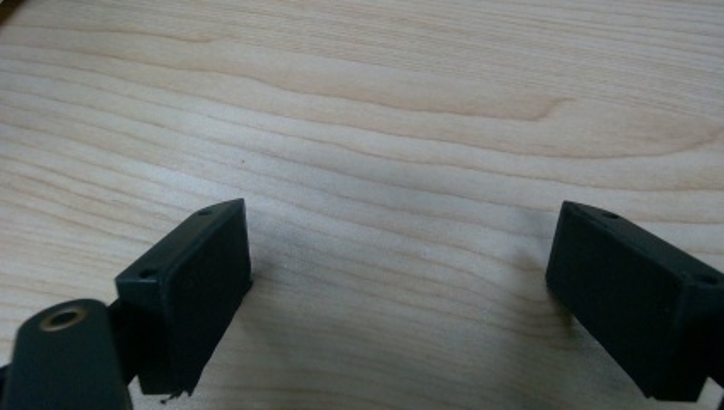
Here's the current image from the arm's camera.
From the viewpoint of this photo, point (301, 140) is 12 centimeters away.
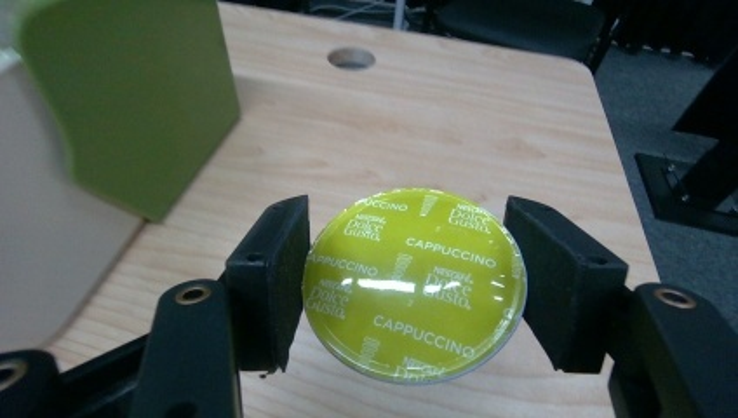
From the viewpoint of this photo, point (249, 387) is 17 centimeters away.
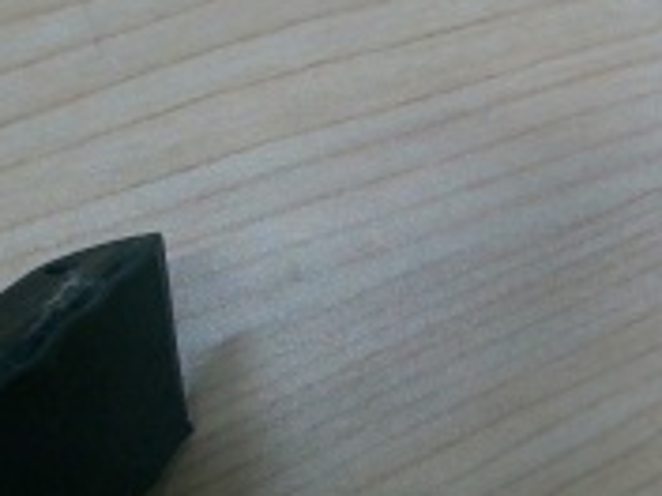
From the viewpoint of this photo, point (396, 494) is 9 centimeters away.
